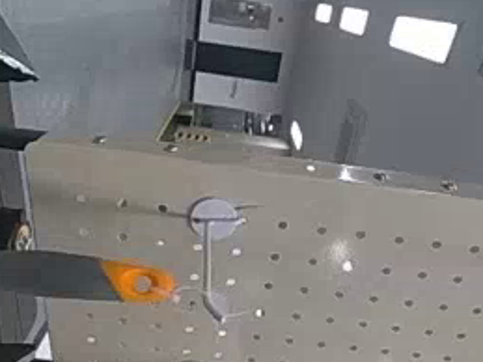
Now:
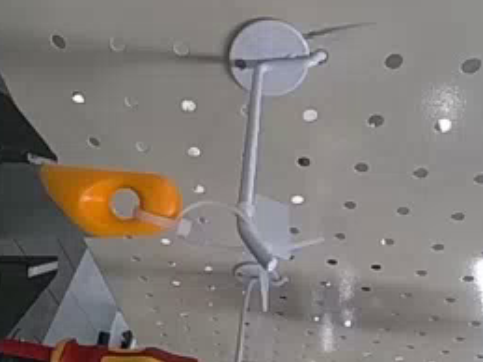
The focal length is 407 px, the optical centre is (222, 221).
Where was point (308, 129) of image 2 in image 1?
[235, 260]
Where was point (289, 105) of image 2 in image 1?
[224, 245]
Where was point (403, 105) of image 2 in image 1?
[290, 248]
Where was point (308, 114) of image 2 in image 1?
[235, 251]
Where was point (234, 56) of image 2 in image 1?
[193, 216]
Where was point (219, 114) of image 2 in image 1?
[179, 248]
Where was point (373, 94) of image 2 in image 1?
[273, 241]
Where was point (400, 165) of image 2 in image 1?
[291, 285]
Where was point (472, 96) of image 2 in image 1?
[325, 245]
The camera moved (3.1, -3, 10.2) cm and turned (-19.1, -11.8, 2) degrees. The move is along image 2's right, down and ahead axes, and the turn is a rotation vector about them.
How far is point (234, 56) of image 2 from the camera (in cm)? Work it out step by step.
Match in image 1: (193, 216)
Lens distortion: small
With the camera's turn undone = (193, 216) rotated by (19.1, 11.8, -2) degrees = (276, 73)
Shift in x = 276 - 234 = 42 px
Pixels from centre = 276 - 222 = 54 px
Depth = (focal length * move right - pixels from centre * move ahead) / shift = (407 * 3.1 - 54 * 10.2) / 42 = (1261.7 - 550.8) / 42 = 710.9 / 42 = 16.9 cm
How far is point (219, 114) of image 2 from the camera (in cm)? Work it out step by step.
Match in image 1: (179, 248)
Lens distortion: small
With the camera's turn undone = (179, 248) rotated by (19.1, 11.8, -2) degrees = (262, 109)
Shift in x = 262 - 219 = 43 px
Pixels from centre = 262 - 222 = 40 px
Depth = (focal length * move right - pixels from centre * move ahead) / shift = (407 * 3.1 - 40 * 10.2) / 43 = (1261.7 - 408) / 43 = 853.7 / 43 = 19.9 cm
